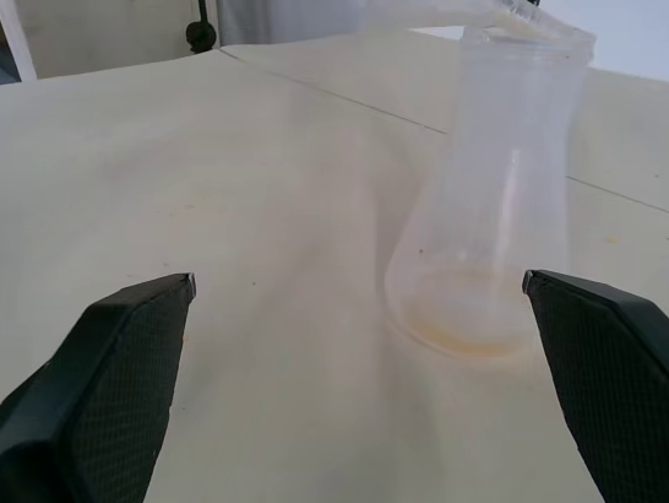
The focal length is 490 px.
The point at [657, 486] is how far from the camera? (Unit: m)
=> 0.062
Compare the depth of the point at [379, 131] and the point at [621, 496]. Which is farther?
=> point at [379, 131]
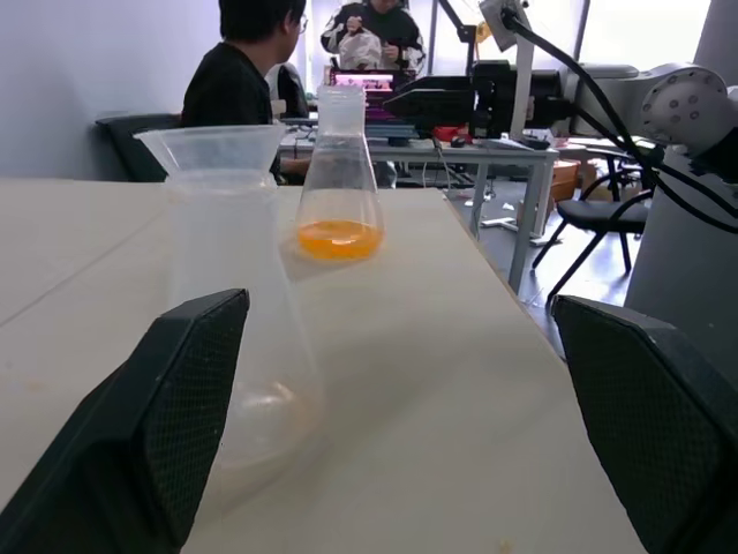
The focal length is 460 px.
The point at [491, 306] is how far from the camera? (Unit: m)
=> 0.380
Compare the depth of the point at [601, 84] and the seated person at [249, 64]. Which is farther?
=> seated person at [249, 64]
